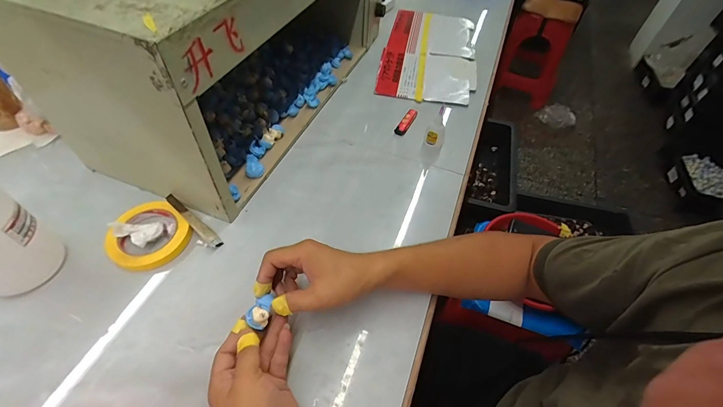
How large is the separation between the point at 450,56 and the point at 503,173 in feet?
1.652

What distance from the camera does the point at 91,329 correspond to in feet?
1.389

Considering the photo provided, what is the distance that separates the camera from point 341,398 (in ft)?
1.266

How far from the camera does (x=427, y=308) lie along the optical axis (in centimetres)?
45.8

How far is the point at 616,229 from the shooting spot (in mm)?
1357

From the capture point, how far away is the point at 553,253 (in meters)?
0.413

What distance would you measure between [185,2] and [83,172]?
38.1cm

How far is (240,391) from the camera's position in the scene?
319mm

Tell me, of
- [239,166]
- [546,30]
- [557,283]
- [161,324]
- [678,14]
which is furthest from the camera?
[678,14]

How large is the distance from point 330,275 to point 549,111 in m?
1.798

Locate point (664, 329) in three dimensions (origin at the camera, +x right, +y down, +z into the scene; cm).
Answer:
(23.8, 9.9, 26.9)

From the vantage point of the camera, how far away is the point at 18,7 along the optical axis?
13.34 inches

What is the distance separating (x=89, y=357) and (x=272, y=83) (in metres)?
0.527

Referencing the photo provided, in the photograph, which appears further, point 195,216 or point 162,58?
point 195,216

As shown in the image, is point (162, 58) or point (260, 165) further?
point (260, 165)

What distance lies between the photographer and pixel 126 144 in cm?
46.9

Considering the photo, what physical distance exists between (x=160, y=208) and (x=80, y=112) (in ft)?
0.516

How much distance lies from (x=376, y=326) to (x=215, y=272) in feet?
0.752

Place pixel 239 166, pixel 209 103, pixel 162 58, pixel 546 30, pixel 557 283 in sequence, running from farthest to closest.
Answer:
pixel 546 30 > pixel 209 103 > pixel 239 166 > pixel 557 283 > pixel 162 58

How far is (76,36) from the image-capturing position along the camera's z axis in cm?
34.0

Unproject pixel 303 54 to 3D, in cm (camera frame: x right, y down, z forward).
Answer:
(-13.0, -33.3, 76.7)

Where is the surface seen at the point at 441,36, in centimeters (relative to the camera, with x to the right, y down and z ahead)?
(19.7, -41.2, 84.3)

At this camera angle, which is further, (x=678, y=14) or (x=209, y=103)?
(x=678, y=14)
